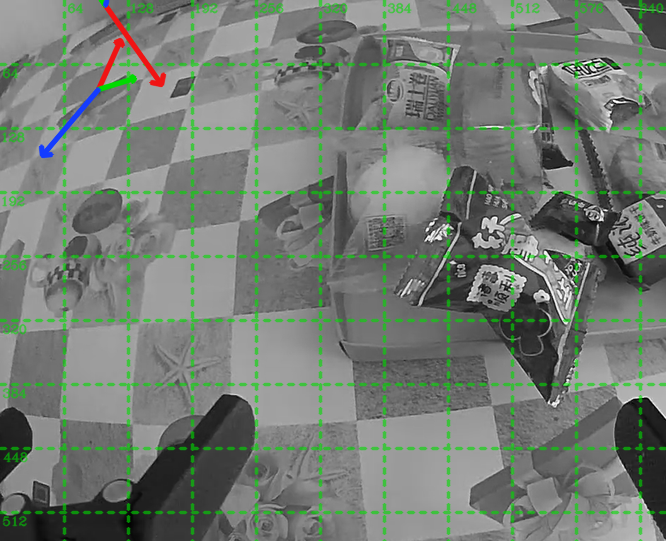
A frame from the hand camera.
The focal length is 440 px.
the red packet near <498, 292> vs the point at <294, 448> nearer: red packet near <498, 292>
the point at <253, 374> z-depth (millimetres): 224
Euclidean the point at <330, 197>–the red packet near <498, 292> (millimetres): 144
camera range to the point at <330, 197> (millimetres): 263
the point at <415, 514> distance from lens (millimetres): 175
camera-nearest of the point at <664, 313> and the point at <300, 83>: point at <664, 313>
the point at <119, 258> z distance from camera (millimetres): 275
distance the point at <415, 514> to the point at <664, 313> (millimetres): 171
